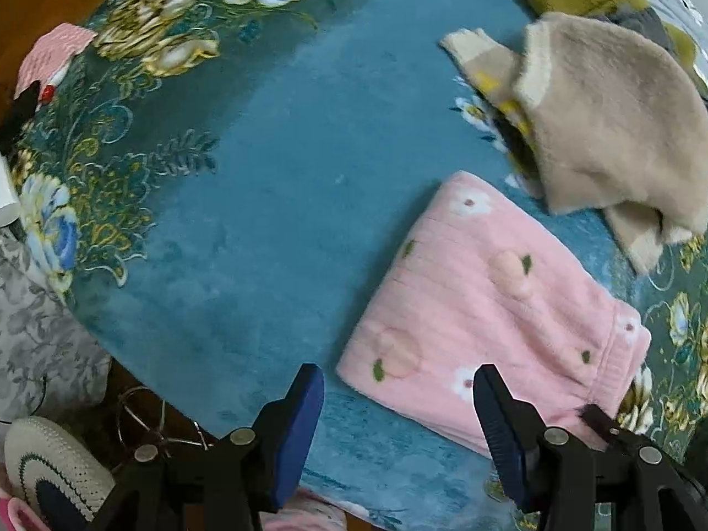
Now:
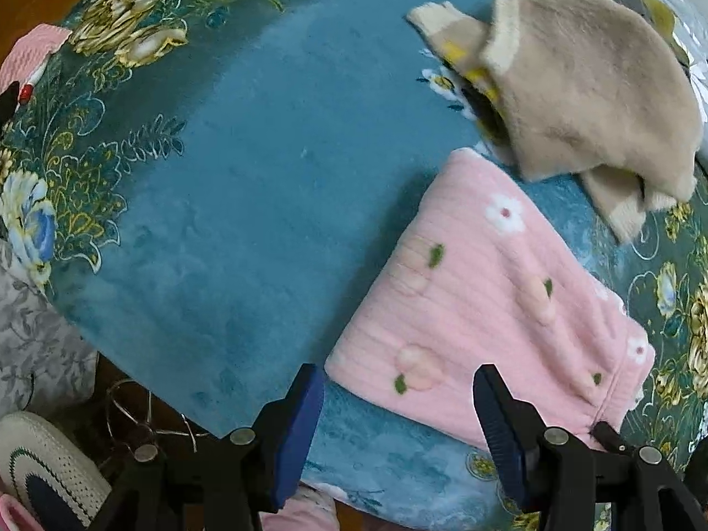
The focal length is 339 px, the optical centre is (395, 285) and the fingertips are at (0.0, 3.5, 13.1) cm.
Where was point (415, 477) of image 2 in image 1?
[437, 497]
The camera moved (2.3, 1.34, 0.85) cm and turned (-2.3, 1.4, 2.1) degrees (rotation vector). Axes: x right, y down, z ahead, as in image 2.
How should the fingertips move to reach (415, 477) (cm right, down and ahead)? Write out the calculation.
Match in image 1: (437, 497)
Lens distortion: too large to triangulate
Depth ≈ 32.6 cm
Right of the camera ≈ 2.3 cm
Down from the camera ≈ 20.8 cm
Offset = (right, down, depth) − fingertips = (2.3, 20.8, 32.6) − (0.0, 3.5, 13.1) = (2.3, 17.3, 19.5) cm
Between the fingers? no
